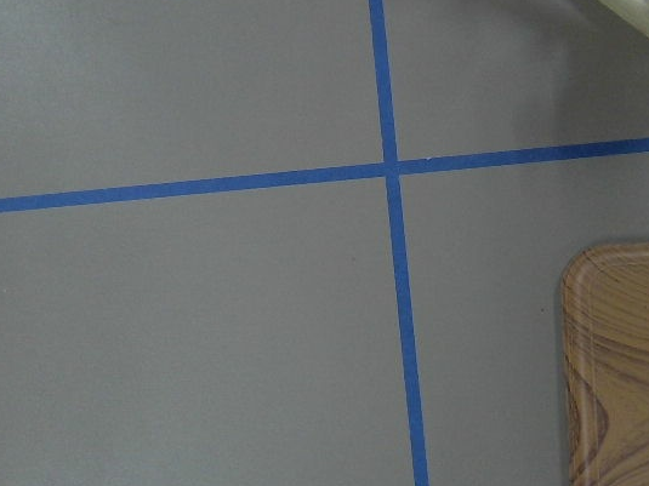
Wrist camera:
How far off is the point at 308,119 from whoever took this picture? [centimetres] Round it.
40
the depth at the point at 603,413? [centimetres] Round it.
38
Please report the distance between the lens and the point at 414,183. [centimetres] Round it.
40
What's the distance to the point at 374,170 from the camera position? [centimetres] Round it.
40
